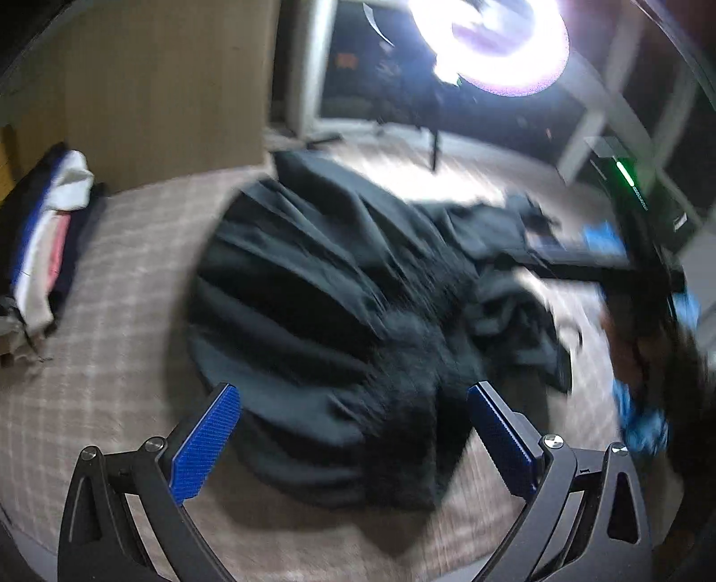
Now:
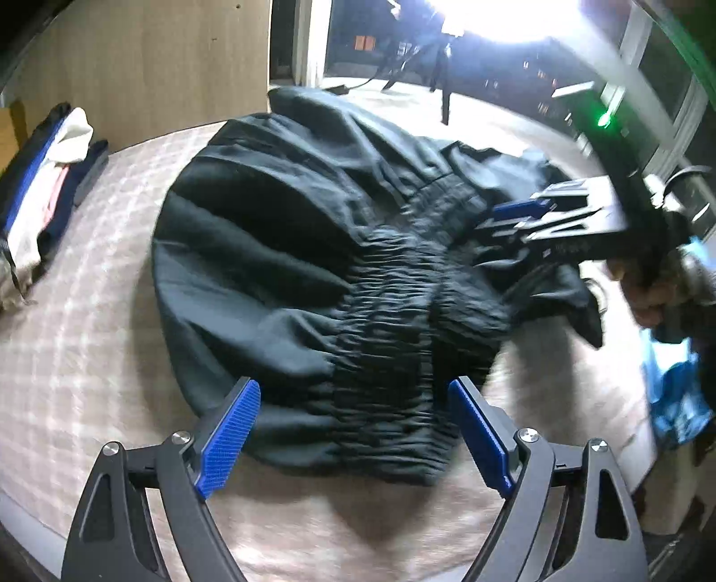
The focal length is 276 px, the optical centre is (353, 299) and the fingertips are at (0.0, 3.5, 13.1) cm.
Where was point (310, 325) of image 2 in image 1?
[340, 401]
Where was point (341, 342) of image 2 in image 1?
[366, 412]
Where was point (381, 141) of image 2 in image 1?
[384, 220]
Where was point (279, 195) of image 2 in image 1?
[301, 289]
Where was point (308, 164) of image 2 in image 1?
[324, 256]
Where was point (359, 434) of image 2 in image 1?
[382, 478]
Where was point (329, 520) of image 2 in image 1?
[359, 542]
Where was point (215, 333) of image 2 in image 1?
[262, 413]
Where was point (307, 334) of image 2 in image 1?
[338, 409]
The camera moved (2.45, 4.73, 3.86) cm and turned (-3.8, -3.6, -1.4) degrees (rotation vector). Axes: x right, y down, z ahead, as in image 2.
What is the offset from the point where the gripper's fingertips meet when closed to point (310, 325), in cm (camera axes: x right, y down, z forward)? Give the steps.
Same point in image 1: (340, 401)
Lens distortion: too large to triangulate
Estimated depth ≈ 13.8 cm
Right of the camera = (x - centre x) · depth / focal length = (310 - 353) · 13.8 / 276 = -2.1 cm
Down from the camera = (y - centre y) · depth / focal length = (325 - 299) · 13.8 / 276 = 1.3 cm
From the fingertips = (right, down, depth) - fingertips = (-2.1, 1.3, 13.8) - (0.0, 3.5, 13.1) = (-2.1, -2.2, 0.7) cm
Between the fingers? no
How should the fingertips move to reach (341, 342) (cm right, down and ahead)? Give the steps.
Same point in image 1: (366, 412)
Lens distortion: too large to triangulate
Estimated depth ≈ 13.4 cm
Right of the camera = (x - centre x) · depth / focal length = (341 - 353) · 13.4 / 276 = -0.6 cm
Down from the camera = (y - centre y) · depth / focal length = (342 - 299) · 13.4 / 276 = 2.1 cm
From the fingertips = (right, down, depth) - fingertips = (-0.6, 2.1, 13.4) - (0.0, 3.5, 13.1) = (-0.6, -1.4, 0.3) cm
Between the fingers? maybe
